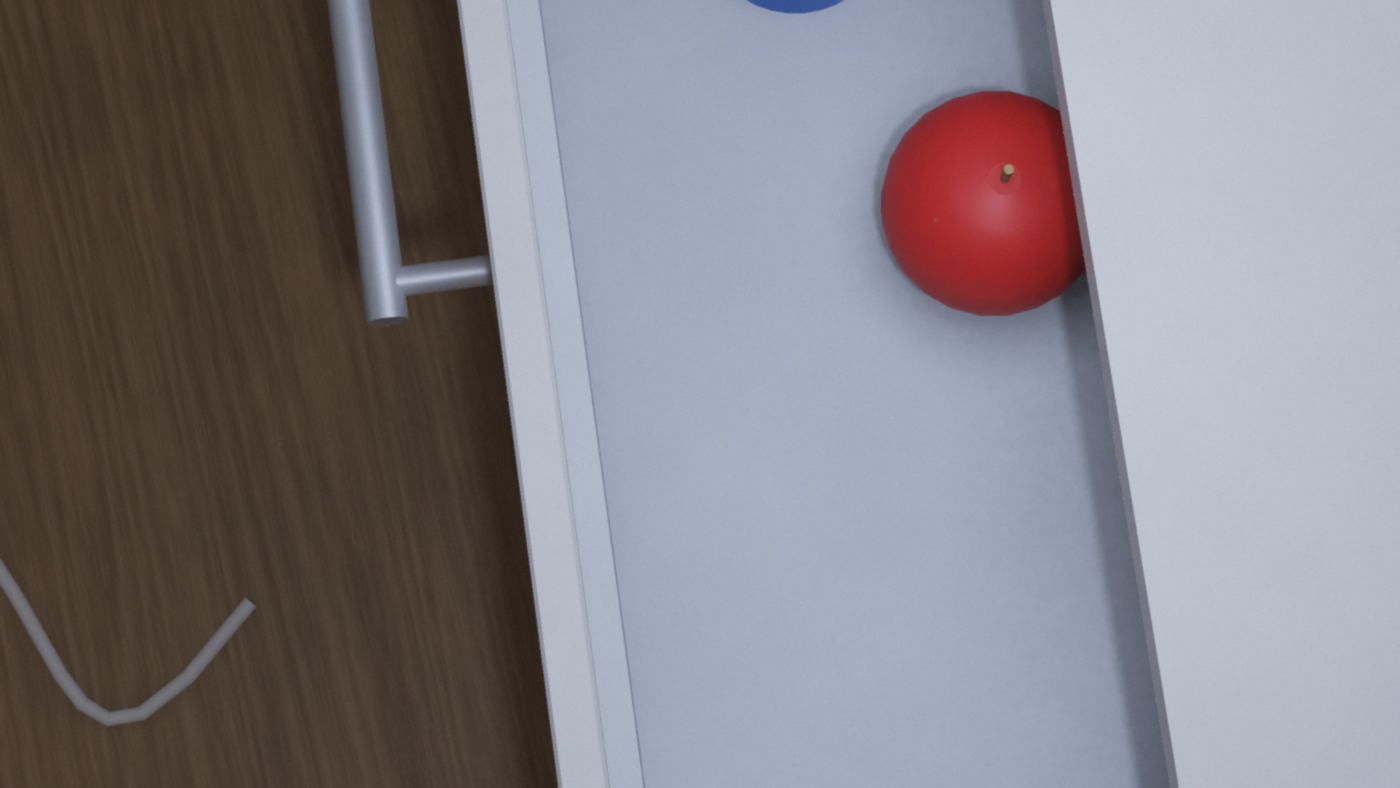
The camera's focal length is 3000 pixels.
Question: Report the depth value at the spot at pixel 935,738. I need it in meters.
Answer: 0.802

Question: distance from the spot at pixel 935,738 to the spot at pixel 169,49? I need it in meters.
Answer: 0.504

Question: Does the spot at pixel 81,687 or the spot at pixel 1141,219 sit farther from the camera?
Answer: spot at pixel 81,687

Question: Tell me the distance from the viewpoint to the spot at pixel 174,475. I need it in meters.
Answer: 1.135

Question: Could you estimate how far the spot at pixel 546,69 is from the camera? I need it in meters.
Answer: 0.762

